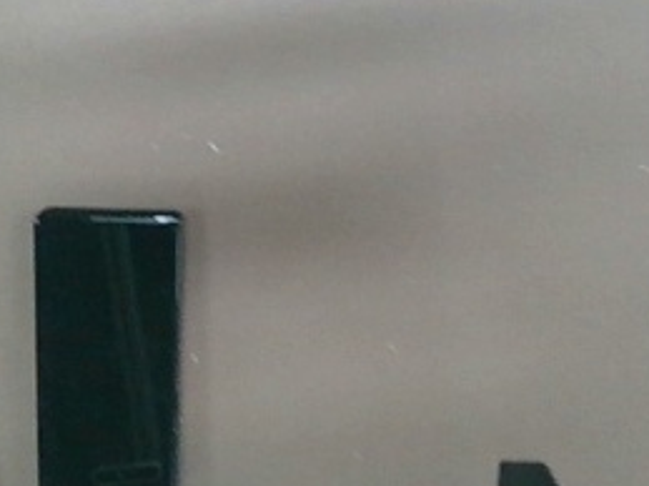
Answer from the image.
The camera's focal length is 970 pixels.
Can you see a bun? No
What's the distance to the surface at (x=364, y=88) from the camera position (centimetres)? 46.3 cm
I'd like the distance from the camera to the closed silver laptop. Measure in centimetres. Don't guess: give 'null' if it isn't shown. null
